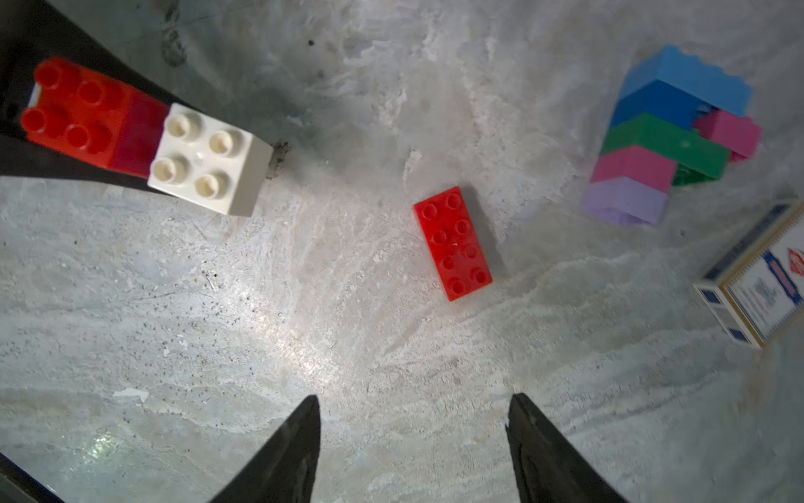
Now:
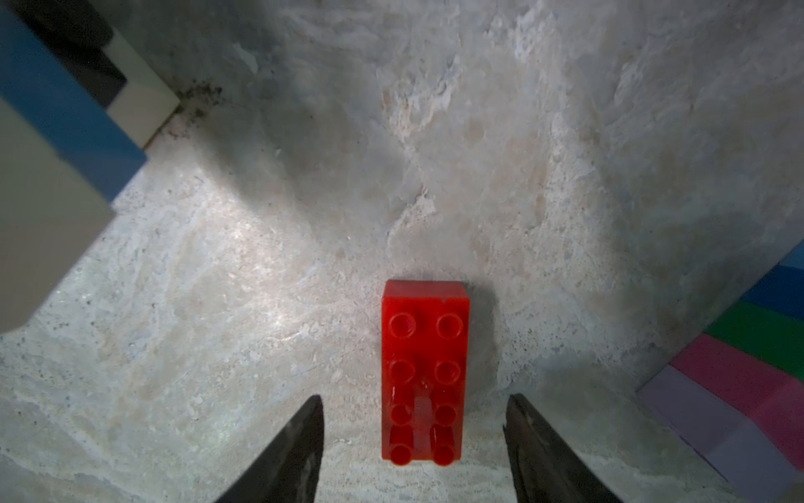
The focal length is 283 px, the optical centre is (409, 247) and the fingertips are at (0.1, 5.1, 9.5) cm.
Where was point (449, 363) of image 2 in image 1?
[461, 221]
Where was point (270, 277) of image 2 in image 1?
[346, 235]
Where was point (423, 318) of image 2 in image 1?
[438, 204]
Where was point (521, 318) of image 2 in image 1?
[495, 194]
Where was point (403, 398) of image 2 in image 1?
[446, 253]
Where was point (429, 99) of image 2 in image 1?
[395, 100]
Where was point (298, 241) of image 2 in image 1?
[354, 207]
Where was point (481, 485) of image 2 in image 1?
[518, 311]
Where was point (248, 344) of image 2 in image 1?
[347, 282]
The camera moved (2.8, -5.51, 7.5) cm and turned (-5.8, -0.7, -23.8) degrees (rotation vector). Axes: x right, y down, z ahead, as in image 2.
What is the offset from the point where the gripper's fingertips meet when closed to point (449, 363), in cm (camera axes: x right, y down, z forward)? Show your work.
In image 1: (461, 221)
Lens distortion: small, but non-square pixels can throw off triangulation
Depth ~ 10.3 cm
Right of the camera ~ 1.5 cm
Down from the camera ~ 3.9 cm
From the fingertips = (right, down, depth) - fingertips = (1.5, 3.9, 10.3) - (0.1, 5.1, 9.5) = (1.4, -1.2, 0.8) cm
Between the fingers? maybe
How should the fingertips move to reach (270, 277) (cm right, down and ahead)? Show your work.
In image 1: (346, 235)
Lens distortion: small
Corrected for the turn = (346, 235) rotated by (5.8, 0.7, 23.8) degrees = (365, 183)
Shift in x = 365 - 270 = 95 px
Pixels from centre = 365 - 409 = -44 px
Depth = (focal length * move right - pixels from centre * move ahead) / shift = (283 * 2.8 - (-44) * 7.5) / 95 = (792.4 - (-330)) / 95 = 1122.4 / 95 = 11.8 cm
Right of the camera ~ -5.8 cm
Down from the camera ~ 1.1 cm
From the fingertips = (right, down, depth) - fingertips = (-5.8, 1.1, 11.8) - (0.1, 5.1, 9.5) = (-5.9, -4.0, 2.3) cm
Between the fingers? no
